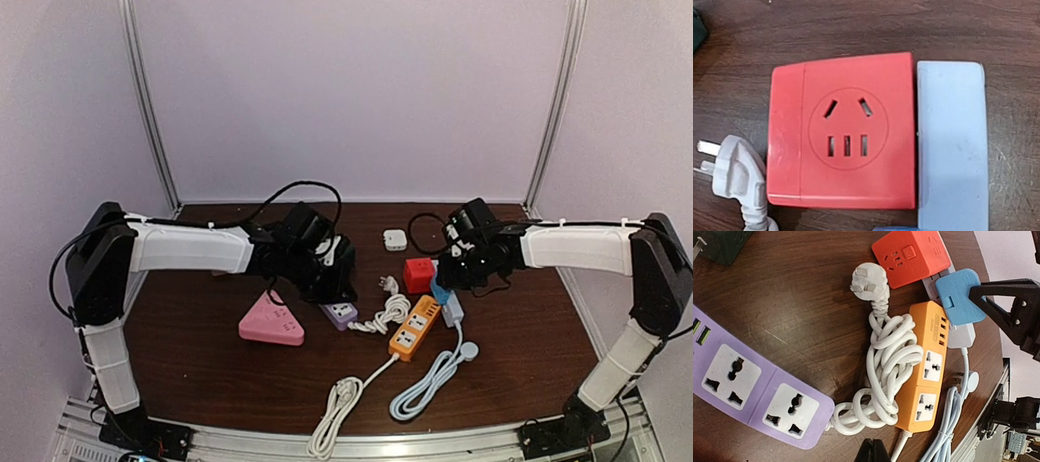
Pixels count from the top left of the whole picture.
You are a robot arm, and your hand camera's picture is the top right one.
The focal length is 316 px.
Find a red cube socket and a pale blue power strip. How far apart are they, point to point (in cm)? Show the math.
Red cube socket: at (842, 131), depth ≈ 11.5 cm
Pale blue power strip: at (952, 161), depth ≈ 12.4 cm
Gap in the image plane ≈ 4.4 cm
Depth gap = 12.4 − 11.5 = 0.9 cm
Straight-line distance = √(gap in the image plane² + depth gap²) = √(4.4² + 0.9²) = 4.5 cm
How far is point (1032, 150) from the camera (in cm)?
15.6
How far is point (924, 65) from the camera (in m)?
0.127
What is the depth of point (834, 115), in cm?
11.6
